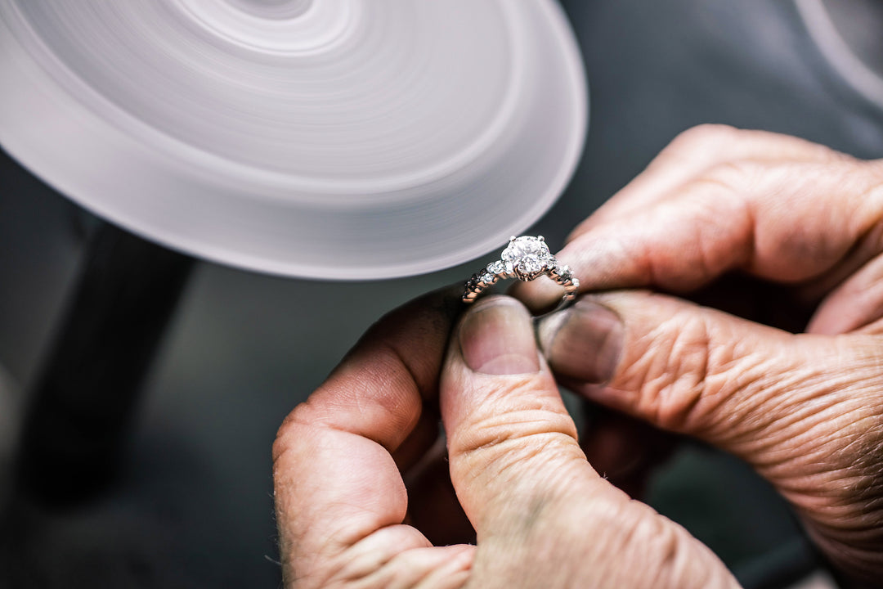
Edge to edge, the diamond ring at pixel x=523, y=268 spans 17 millimeters.
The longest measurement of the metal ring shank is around 21 millimeters.
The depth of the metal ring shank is 146 millimeters.
